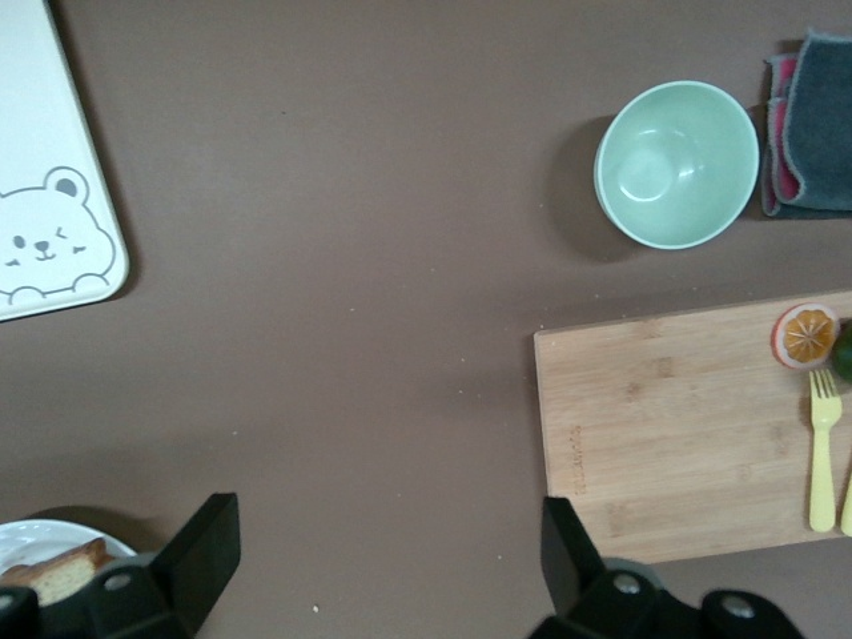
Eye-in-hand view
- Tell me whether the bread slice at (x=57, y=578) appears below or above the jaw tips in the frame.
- below
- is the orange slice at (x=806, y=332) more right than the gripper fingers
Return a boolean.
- true
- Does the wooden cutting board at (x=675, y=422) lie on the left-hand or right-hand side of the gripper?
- right
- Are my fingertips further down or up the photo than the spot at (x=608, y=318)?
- down
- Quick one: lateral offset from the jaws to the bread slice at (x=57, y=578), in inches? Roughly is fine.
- left 12 in
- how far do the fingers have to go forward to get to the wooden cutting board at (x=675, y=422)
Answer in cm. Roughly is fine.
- 29 cm
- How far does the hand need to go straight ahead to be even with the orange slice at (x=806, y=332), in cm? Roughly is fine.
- 28 cm
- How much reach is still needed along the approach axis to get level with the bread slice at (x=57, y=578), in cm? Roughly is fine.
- 24 cm
